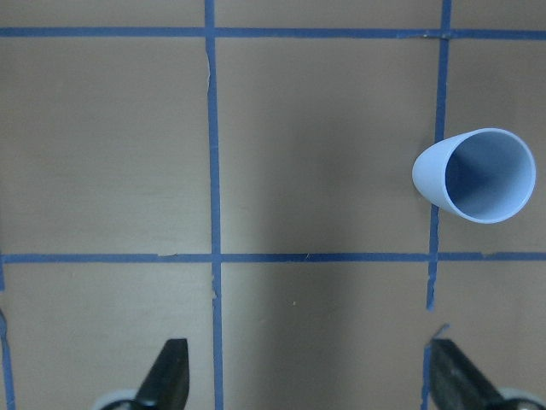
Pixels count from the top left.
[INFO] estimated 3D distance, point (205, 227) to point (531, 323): 38.6 cm.
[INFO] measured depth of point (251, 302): 44.1 cm.
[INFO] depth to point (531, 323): 45.0 cm.
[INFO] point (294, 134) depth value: 41.9 cm.
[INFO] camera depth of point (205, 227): 43.0 cm.
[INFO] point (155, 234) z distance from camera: 43.0 cm.
